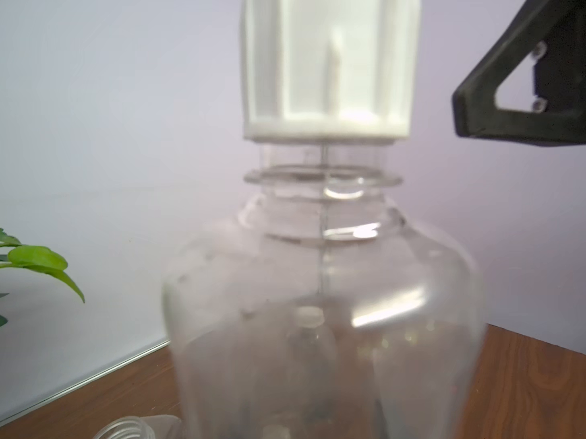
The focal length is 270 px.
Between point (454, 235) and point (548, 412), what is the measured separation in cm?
31.6

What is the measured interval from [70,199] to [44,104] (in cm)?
12.7

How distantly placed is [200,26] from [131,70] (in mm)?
150

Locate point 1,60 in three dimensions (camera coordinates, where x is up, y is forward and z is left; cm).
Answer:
(19.2, 39.1, 37.8)

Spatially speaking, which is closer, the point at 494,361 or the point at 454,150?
the point at 494,361

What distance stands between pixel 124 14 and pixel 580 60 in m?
0.568

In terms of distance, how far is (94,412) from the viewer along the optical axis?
15.01 inches

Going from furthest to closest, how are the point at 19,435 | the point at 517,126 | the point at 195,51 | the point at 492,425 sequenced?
1. the point at 195,51
2. the point at 19,435
3. the point at 492,425
4. the point at 517,126

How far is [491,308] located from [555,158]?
0.285 metres

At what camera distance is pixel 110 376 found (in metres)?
0.448

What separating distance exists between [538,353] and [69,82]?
2.779ft

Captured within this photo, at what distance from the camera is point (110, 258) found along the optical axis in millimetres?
484

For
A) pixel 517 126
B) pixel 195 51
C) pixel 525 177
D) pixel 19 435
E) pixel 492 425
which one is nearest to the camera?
pixel 517 126

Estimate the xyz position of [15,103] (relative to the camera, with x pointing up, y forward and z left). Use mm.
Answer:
(145, 400, 376)

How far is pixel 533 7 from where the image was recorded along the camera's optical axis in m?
0.099

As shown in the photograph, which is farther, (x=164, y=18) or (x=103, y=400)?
(x=164, y=18)

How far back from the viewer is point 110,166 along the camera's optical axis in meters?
0.473

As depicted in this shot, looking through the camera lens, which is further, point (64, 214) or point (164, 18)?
point (164, 18)

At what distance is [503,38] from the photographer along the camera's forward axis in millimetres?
100

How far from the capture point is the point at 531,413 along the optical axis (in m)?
0.327

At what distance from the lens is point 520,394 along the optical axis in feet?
1.168

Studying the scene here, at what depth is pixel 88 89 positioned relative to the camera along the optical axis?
0.446m

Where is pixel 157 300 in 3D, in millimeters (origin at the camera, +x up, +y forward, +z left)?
(-155, 542, 270)
